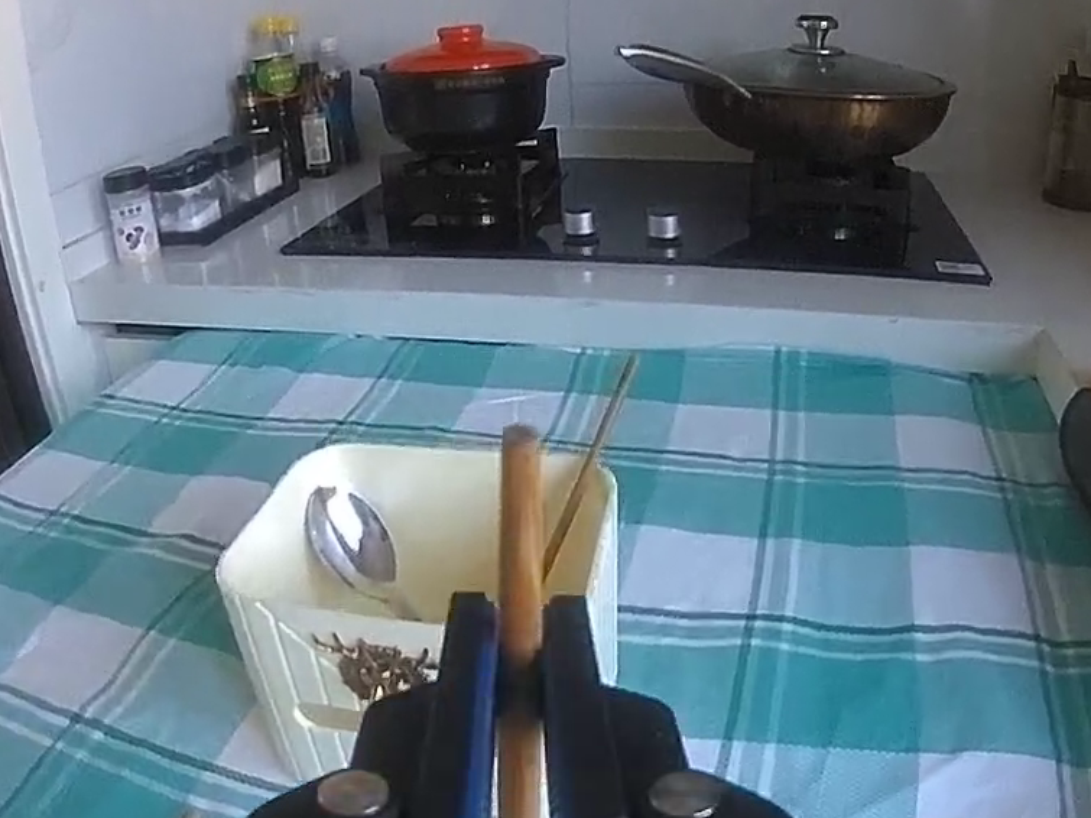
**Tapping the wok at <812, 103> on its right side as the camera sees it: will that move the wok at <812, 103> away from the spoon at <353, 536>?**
no

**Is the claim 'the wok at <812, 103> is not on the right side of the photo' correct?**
no

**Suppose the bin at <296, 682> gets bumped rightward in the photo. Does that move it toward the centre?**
yes

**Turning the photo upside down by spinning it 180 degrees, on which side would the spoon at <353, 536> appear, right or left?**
right

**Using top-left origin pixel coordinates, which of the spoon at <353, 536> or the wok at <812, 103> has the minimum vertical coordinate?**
the wok

